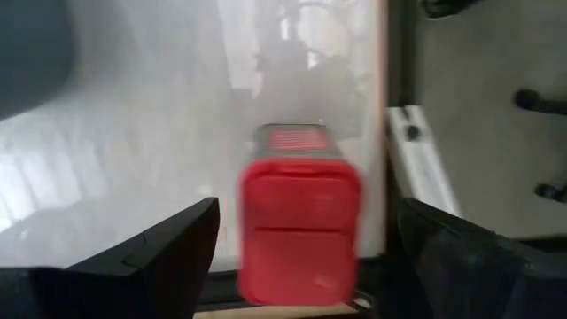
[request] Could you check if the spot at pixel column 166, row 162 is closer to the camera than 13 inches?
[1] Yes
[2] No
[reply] 1
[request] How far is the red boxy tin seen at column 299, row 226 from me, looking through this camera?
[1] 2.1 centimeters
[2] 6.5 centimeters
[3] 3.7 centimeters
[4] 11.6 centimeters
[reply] 4
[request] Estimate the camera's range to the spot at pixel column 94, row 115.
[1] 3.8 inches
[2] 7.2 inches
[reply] 2
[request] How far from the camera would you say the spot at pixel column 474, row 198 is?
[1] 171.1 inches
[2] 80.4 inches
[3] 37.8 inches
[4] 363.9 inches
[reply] 3
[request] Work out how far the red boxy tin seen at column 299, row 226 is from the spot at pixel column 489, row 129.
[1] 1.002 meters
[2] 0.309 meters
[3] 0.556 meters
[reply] 1
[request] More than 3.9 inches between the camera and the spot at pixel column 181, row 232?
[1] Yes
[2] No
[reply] 2
